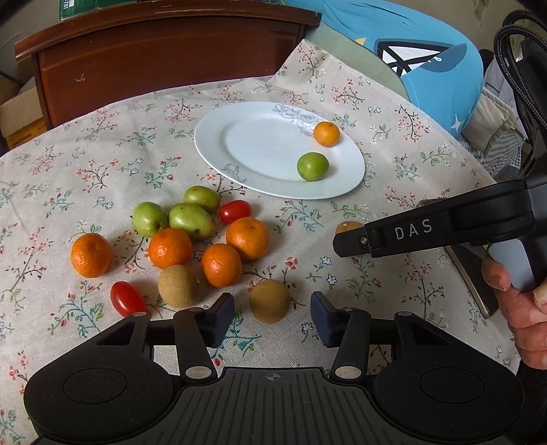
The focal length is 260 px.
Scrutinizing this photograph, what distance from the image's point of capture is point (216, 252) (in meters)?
0.164

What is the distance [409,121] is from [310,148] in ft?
0.498

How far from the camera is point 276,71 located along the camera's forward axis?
0.411m

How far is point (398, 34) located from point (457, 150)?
7.24 inches

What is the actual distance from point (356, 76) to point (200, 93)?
24.9 cm

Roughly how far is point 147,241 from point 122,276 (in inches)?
1.43

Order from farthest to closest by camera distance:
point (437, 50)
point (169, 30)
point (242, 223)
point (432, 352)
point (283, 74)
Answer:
1. point (283, 74)
2. point (169, 30)
3. point (437, 50)
4. point (242, 223)
5. point (432, 352)

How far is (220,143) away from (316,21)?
32.5 cm

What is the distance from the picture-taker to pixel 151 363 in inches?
2.41

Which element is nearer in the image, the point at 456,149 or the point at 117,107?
the point at 456,149

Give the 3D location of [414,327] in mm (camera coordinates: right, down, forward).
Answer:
(53, 34, 82)

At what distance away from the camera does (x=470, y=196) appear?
0.254 feet

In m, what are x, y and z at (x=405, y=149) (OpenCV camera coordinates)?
(0.185, -0.123, 0.310)

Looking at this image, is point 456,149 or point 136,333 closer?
point 136,333

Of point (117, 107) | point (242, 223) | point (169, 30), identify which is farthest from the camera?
point (117, 107)

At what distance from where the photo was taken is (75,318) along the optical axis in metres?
0.134

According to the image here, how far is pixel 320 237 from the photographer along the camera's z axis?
0.223 meters

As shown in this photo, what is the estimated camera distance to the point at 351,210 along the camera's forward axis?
25.4cm

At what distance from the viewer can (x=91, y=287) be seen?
15.3cm

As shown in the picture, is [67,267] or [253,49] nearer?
[67,267]

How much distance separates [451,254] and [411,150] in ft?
0.506

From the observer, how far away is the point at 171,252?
15.9 centimetres

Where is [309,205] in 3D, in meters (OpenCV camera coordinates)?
(0.034, -0.030, 0.242)
